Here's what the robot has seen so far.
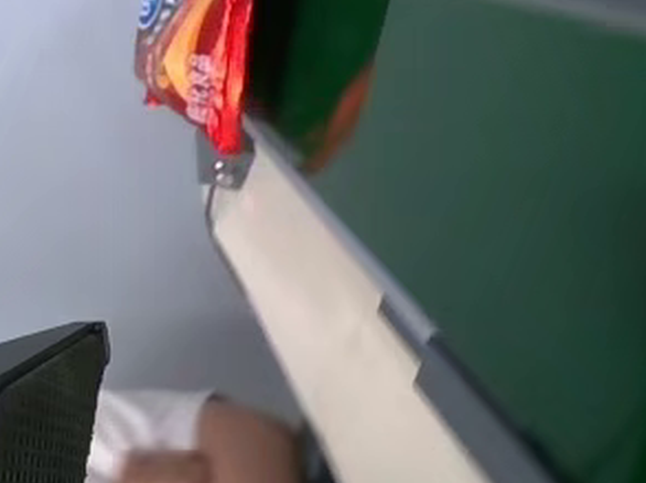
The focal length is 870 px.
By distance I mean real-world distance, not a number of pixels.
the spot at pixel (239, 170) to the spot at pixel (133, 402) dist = 24.9 centimetres
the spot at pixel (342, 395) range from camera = 44.6 centimetres
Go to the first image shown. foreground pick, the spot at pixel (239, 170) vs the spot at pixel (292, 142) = the spot at pixel (292, 142)
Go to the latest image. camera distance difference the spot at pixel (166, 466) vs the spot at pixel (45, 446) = 64.9 centimetres
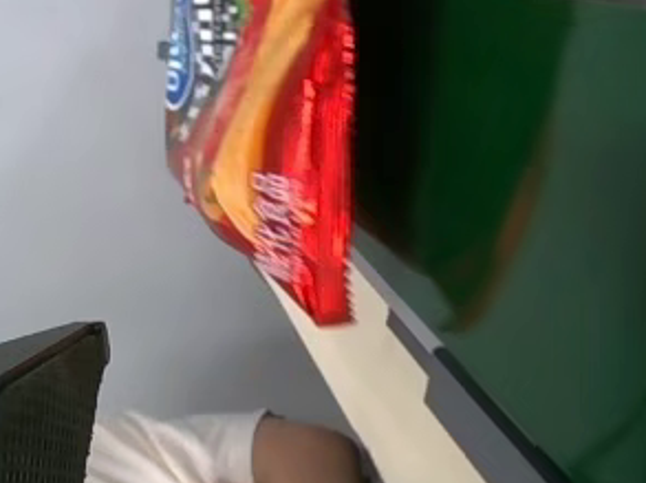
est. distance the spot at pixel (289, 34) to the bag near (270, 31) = 1.3 centimetres
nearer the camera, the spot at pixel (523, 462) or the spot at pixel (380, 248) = the spot at pixel (523, 462)
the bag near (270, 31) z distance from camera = 22.1 centimetres
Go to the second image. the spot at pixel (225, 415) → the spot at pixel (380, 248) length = 60.0 centimetres
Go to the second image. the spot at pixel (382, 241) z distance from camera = 22.9 centimetres
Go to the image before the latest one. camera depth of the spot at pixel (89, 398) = 9.6 centimetres
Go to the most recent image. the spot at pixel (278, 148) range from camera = 21.9 centimetres
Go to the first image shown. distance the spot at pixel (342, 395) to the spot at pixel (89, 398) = 35.8 centimetres
